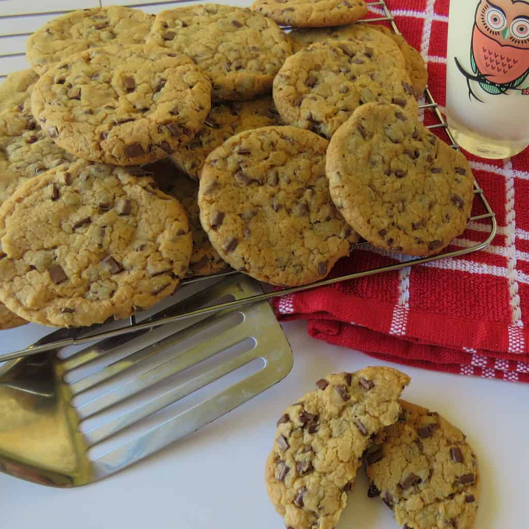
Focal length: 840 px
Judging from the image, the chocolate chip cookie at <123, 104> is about 8cm long.
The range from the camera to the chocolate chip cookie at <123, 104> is 40cm.
